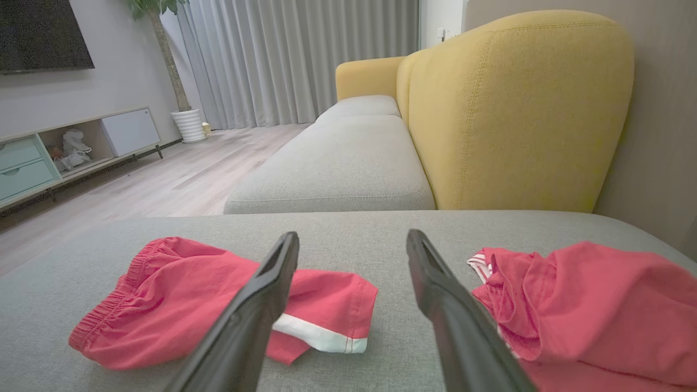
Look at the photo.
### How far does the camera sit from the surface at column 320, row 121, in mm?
1573

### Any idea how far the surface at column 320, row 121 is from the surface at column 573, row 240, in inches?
56.3

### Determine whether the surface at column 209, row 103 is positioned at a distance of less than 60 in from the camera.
No.

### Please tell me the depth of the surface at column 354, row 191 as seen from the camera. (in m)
0.659

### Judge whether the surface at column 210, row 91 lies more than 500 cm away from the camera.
No.

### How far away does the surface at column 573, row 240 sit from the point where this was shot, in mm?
363

